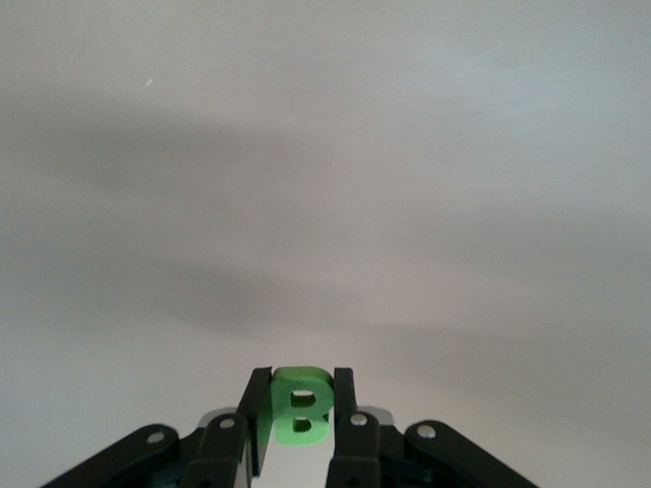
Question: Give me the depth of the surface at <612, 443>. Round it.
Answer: About 0.28m from the camera.

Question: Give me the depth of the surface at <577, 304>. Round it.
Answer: About 0.25m from the camera.

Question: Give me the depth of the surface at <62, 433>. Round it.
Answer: About 0.28m from the camera.

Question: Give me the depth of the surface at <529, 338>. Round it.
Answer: About 0.26m from the camera.

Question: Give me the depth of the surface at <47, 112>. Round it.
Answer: About 0.21m from the camera.

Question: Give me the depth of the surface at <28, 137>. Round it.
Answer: About 0.22m from the camera.

